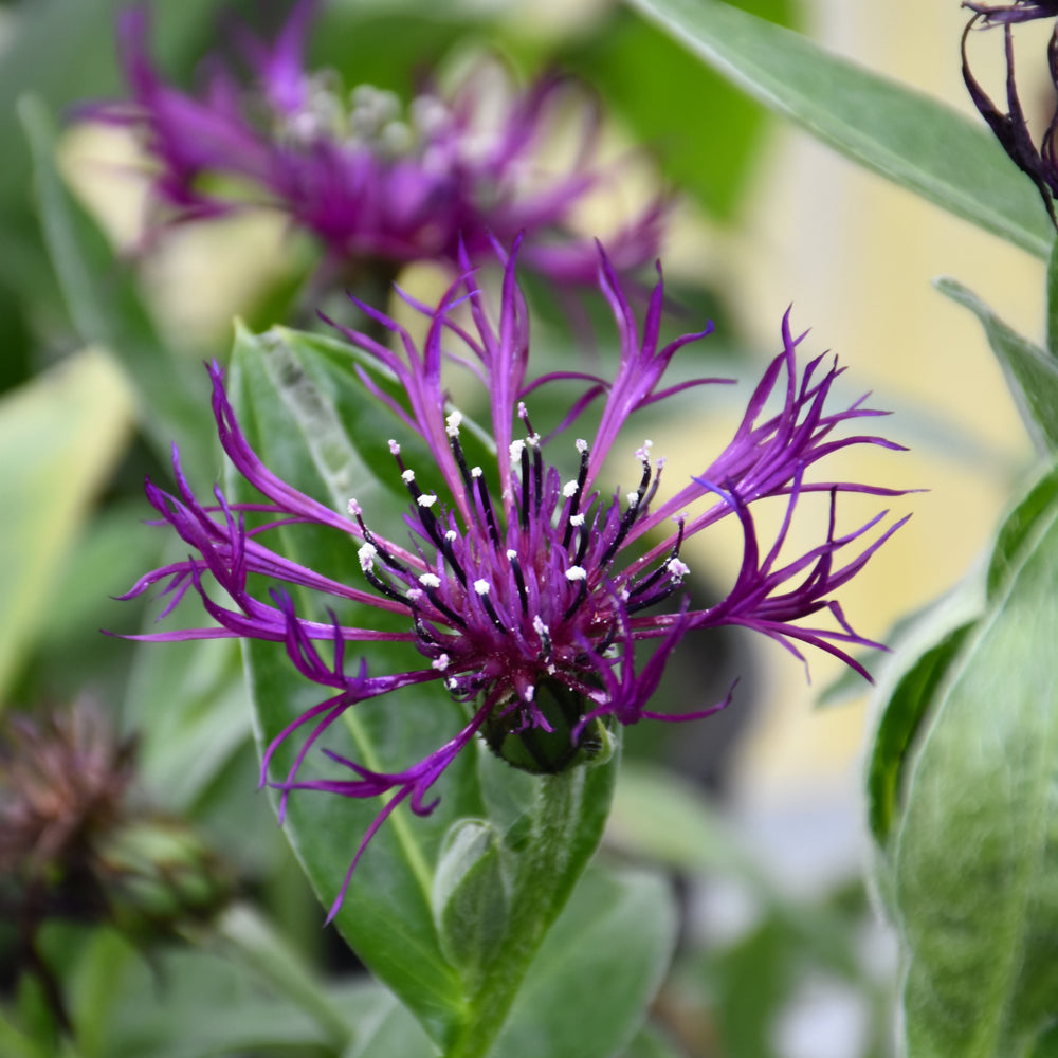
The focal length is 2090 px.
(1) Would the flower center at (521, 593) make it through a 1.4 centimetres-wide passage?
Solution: No
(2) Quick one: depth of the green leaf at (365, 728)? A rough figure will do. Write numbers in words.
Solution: Sixteen centimetres
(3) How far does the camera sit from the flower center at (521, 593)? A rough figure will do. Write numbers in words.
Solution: Fourteen centimetres
